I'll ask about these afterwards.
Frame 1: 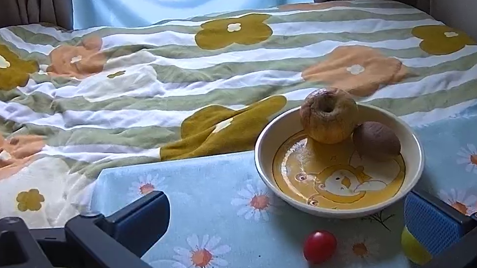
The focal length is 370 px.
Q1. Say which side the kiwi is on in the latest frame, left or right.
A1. Right

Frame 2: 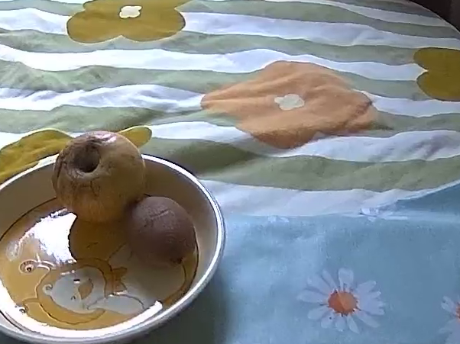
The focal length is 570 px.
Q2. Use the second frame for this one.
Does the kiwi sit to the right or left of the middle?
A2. Left

